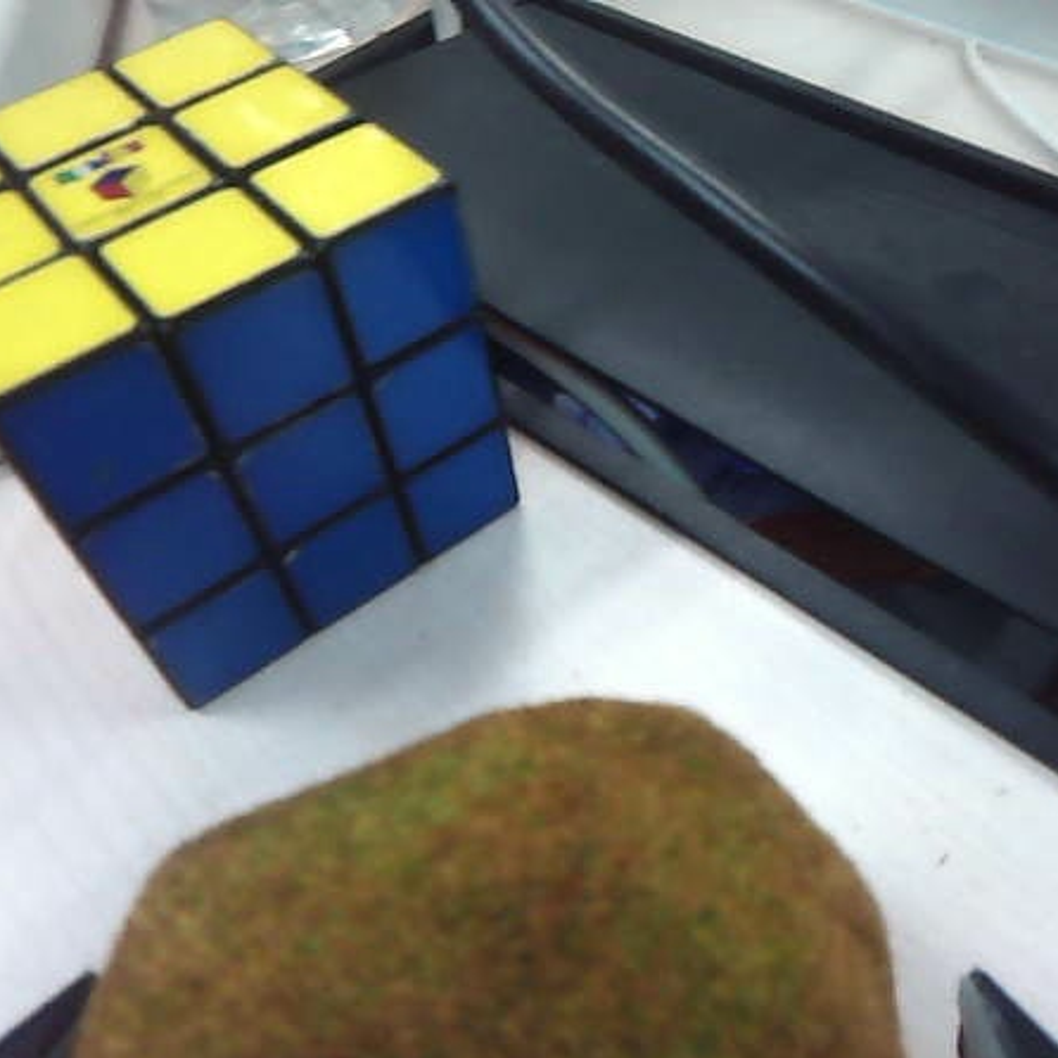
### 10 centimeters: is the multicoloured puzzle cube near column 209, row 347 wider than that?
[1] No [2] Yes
[1] No

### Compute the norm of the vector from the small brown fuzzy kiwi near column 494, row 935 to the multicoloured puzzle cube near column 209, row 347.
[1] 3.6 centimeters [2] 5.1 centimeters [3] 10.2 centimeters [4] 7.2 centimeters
[4] 7.2 centimeters

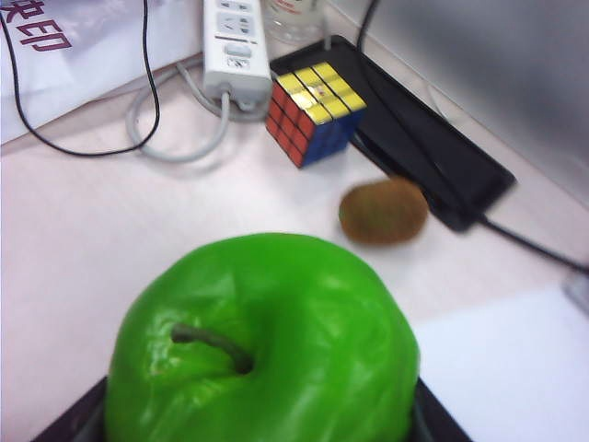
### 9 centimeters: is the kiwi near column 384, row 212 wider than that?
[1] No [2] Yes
[1] No

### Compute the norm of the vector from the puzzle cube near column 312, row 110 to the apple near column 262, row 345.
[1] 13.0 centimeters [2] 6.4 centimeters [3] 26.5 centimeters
[3] 26.5 centimeters

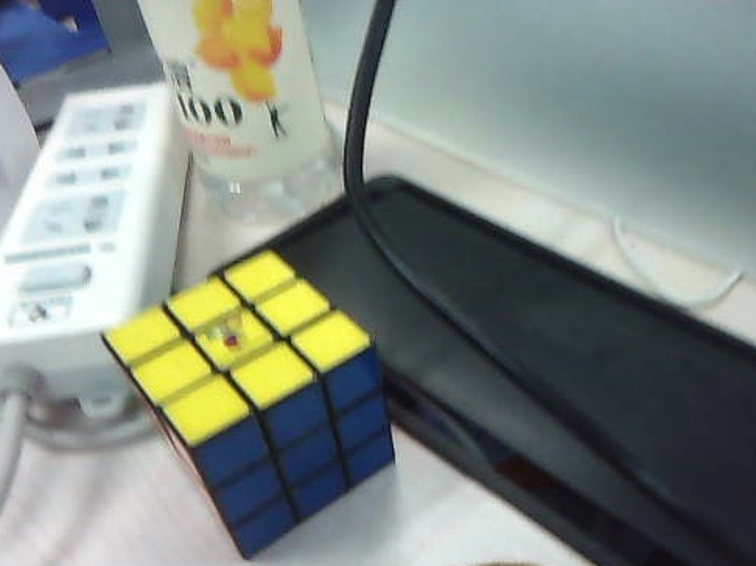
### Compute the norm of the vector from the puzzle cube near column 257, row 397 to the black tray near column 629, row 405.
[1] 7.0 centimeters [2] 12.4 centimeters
[2] 12.4 centimeters

